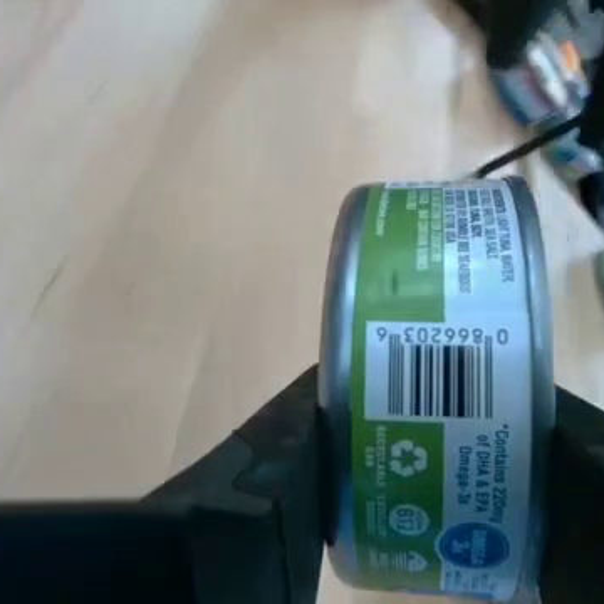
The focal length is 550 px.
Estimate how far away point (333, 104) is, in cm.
32.1
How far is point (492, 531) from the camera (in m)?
0.085
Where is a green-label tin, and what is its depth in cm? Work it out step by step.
Position in the image: (437, 385)
Opposite edges: (321, 389), (552, 389)
Span in the image = 552 - 321 = 231 px
Actual span ≈ 3.8 cm
Distance from the camera = focal length × actual span / span in the image = 550 × 3.8 / 231 = 9.0 cm
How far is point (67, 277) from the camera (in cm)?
18.1
